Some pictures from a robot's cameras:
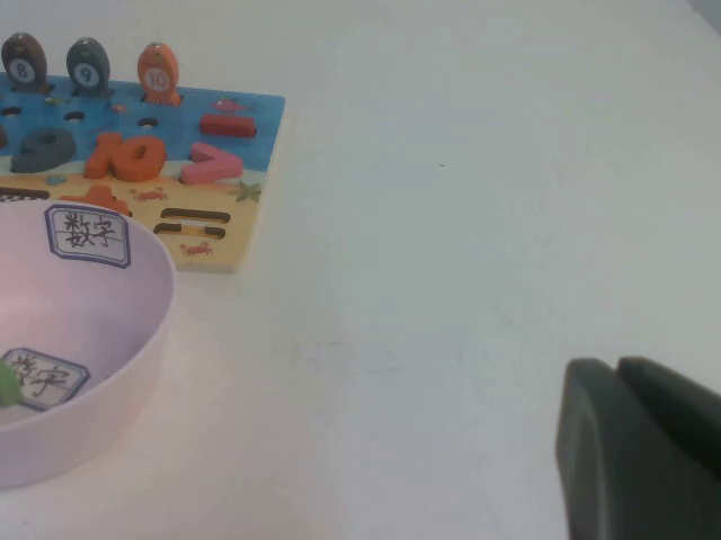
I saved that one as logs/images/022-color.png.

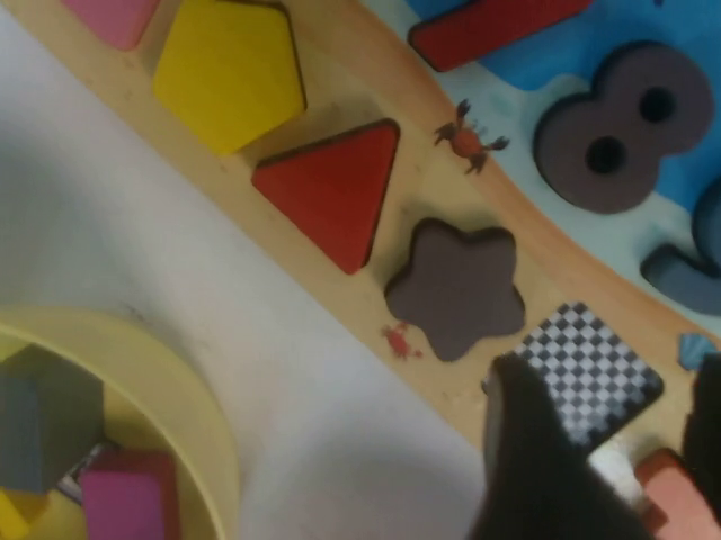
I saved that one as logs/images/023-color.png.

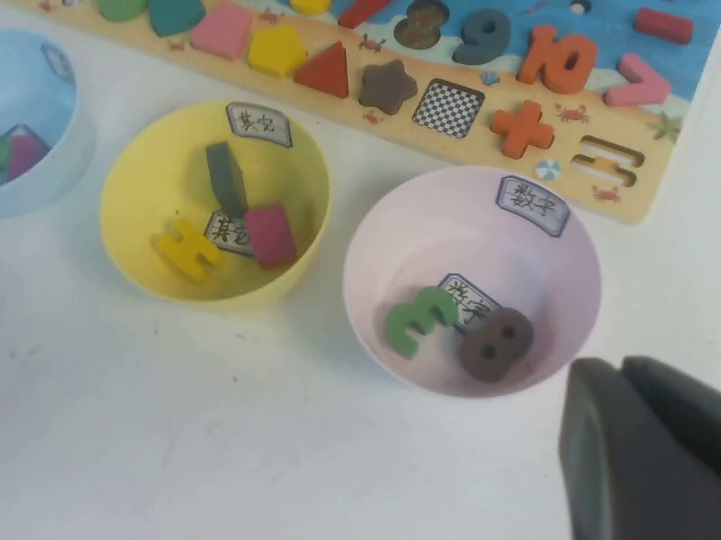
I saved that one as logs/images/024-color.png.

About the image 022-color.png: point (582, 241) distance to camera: 13.9 inches
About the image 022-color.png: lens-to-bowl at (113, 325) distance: 11.5 inches
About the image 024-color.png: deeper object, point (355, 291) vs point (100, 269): point (100, 269)
